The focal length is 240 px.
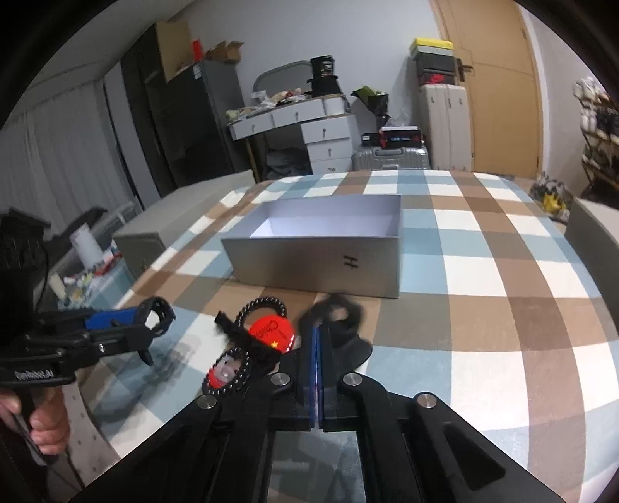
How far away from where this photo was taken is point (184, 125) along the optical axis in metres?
1.677

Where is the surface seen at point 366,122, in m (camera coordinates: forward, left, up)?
(1.672, -0.418, 1.203)

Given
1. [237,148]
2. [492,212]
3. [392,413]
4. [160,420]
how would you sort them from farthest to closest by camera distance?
[237,148], [492,212], [160,420], [392,413]

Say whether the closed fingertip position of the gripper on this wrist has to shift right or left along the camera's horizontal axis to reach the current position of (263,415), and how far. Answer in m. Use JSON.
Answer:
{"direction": "left", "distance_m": 0.017}

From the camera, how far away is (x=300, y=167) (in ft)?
6.093

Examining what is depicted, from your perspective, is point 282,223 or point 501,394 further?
point 282,223

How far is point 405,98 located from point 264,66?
1291 mm

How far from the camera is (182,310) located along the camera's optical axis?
262 millimetres

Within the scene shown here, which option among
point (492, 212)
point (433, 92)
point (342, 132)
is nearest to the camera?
point (492, 212)

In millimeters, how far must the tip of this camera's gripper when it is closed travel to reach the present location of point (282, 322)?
78

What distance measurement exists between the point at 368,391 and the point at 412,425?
0.020 m

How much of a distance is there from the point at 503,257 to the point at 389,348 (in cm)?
18.5

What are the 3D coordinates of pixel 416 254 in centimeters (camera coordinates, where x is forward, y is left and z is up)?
(25.7, -11.6, 1.7)

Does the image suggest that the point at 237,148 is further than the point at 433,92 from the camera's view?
Yes

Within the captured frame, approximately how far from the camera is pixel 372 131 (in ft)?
5.589

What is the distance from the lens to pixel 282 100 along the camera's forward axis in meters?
1.489

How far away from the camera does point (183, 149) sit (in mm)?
1867

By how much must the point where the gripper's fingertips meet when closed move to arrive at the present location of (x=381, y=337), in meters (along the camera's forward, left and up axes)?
(0.054, -0.052, -0.019)

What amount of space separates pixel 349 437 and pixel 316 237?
0.511ft

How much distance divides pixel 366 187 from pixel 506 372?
0.424 metres

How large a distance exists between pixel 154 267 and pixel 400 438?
1.532ft

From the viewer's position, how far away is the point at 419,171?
19.66 inches

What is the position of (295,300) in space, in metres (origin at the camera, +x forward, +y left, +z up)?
(0.238, 0.020, -0.032)

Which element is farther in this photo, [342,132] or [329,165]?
[329,165]

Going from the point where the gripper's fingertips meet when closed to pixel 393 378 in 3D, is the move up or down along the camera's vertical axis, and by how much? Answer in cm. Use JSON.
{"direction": "down", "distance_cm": 4.1}

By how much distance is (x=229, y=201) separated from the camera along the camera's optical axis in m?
0.567

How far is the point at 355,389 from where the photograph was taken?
0.236 ft
